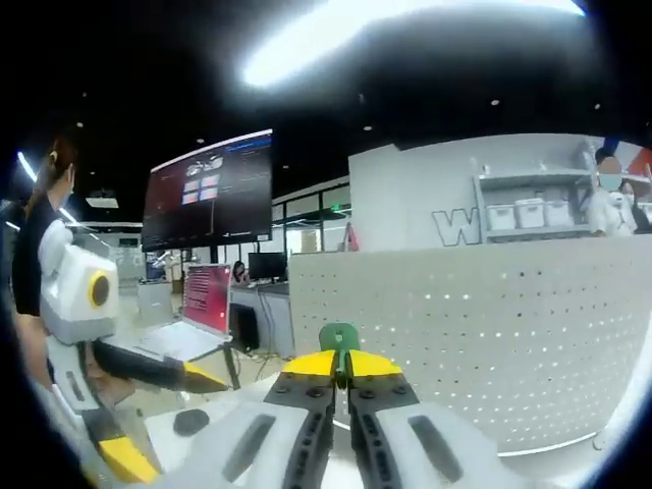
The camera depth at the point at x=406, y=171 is 2.794 m.
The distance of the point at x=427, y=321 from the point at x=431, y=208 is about 2.672 m.
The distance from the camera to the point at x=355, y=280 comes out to 0.333 m.
